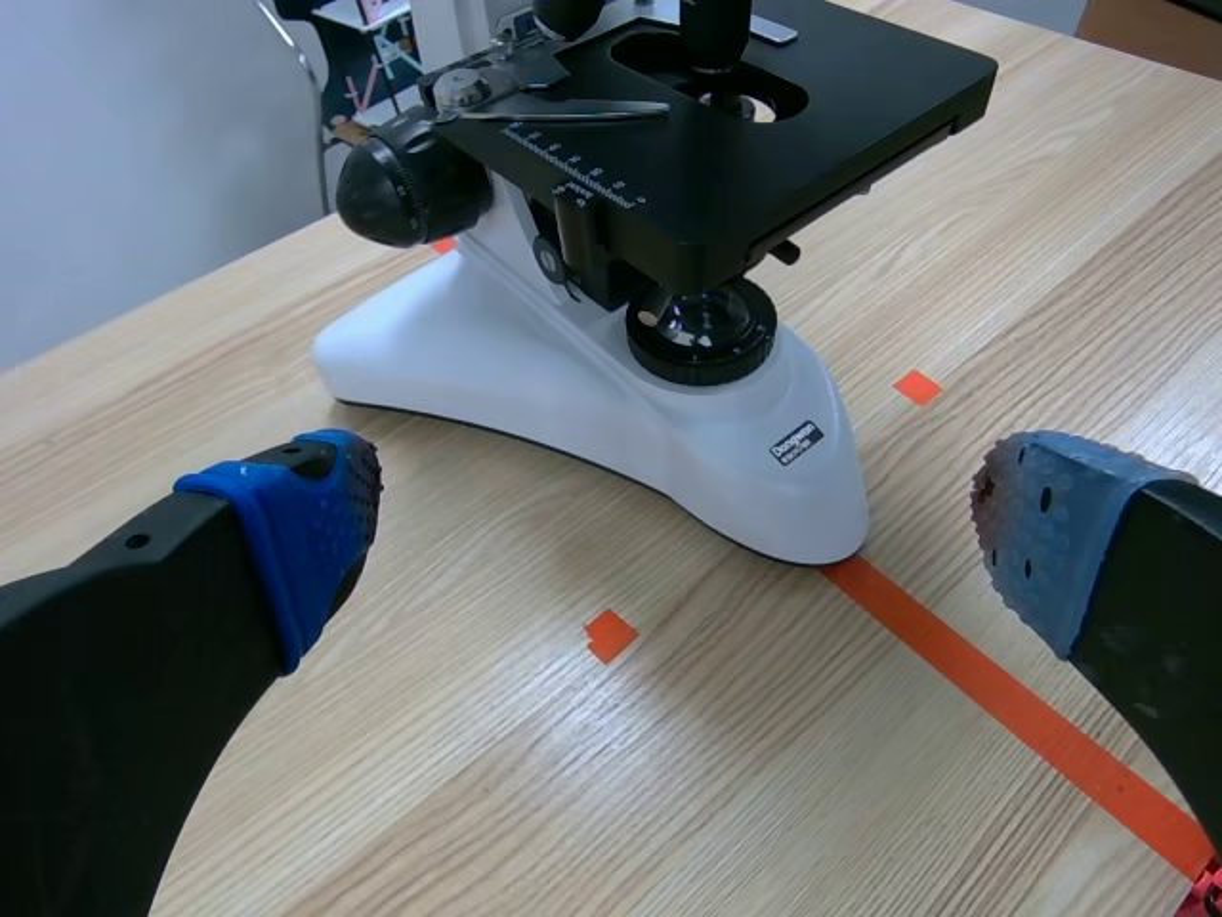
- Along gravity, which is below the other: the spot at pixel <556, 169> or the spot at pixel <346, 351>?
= spot at pixel <346, 351>
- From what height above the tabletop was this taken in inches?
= 11.9
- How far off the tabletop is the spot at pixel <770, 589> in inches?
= 0.0
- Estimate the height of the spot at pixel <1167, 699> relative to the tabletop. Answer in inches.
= 8.6
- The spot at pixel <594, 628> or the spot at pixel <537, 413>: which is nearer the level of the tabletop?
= spot at pixel <594, 628>
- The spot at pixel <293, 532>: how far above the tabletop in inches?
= 8.9
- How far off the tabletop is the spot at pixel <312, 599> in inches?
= 8.5
